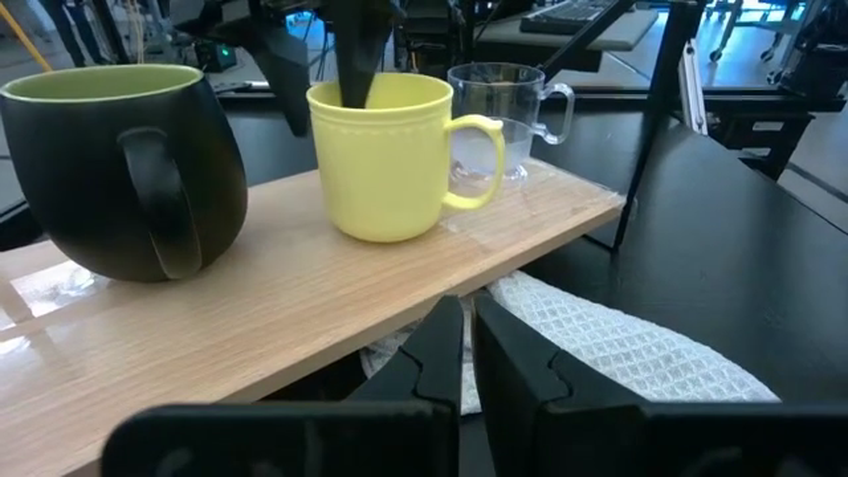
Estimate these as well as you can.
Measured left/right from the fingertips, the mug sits six inches left.
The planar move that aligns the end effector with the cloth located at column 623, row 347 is four inches right and three inches down.
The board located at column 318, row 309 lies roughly six inches from the fingertips.
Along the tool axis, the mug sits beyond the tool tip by four inches.
